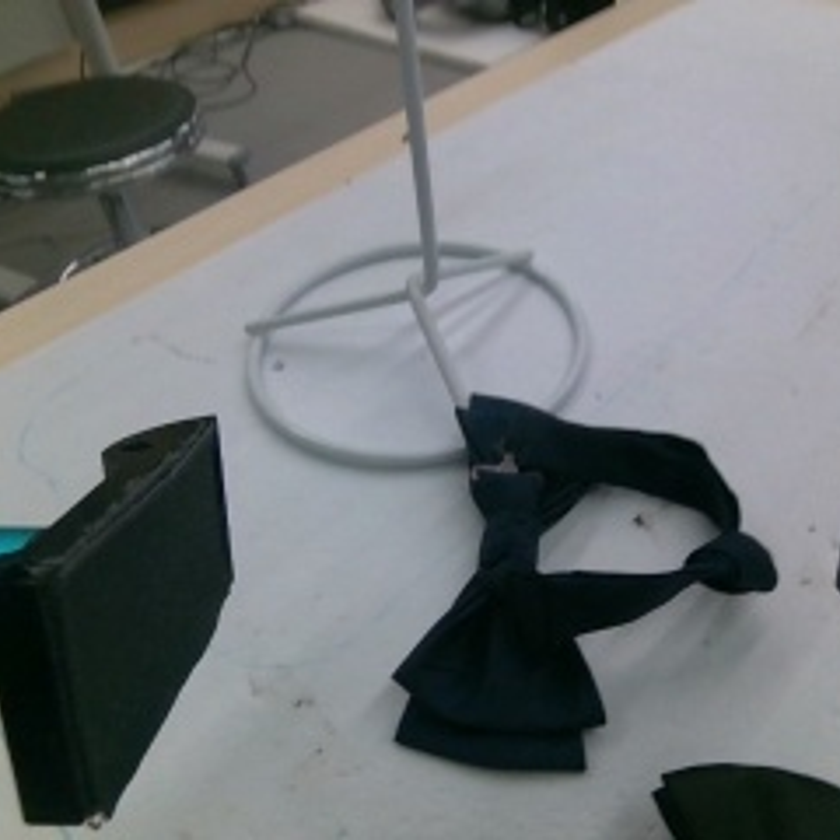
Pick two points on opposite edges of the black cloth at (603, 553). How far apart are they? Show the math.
Physical size ≈ 10.3 cm
Edge pixels: (551, 769), (633, 432)
Size in pixels = √((633 − 551)² + (769 − 432)²) = 347 px
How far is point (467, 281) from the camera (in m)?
0.339
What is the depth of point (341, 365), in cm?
30.5
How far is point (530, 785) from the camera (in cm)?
18.6
